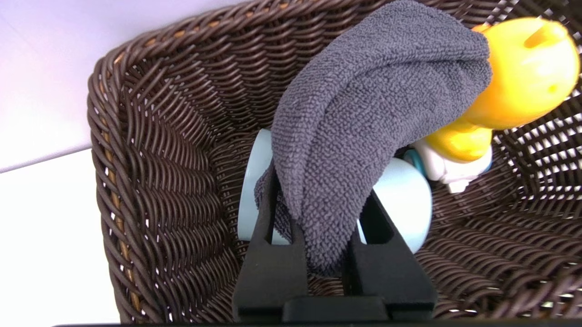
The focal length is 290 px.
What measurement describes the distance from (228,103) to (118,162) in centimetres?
9.9

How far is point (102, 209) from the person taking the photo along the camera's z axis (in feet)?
0.458

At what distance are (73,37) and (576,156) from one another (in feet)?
1.050

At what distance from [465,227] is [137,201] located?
22.3 cm

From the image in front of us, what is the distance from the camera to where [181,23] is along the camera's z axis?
16.6cm

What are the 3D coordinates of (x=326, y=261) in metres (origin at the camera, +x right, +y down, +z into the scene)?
(0.011, 0.029, 0.088)

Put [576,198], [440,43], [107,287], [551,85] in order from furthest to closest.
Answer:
1. [107,287]
2. [576,198]
3. [551,85]
4. [440,43]

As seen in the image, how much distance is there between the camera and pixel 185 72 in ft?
0.617

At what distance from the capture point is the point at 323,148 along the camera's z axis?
9.1 cm

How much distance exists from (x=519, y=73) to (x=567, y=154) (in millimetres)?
117

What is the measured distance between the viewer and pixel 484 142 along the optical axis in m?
0.183

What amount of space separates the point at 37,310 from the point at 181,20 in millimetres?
245

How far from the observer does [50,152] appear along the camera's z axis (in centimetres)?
25.5

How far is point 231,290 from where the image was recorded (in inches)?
7.66

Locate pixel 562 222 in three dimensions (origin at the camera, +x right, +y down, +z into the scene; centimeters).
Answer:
(17.0, 3.6, 18.1)

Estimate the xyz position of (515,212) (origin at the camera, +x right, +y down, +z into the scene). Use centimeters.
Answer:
(16.7, 3.5, 21.5)

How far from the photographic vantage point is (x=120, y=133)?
0.155m

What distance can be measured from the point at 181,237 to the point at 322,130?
12.3 cm

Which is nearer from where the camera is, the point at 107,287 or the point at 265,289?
the point at 265,289

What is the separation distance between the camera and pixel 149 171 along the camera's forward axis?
0.548 feet

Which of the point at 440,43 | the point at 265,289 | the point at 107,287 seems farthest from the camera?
the point at 107,287

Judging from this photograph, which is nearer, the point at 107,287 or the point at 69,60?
the point at 69,60

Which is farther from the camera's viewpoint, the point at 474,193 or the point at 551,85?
the point at 474,193
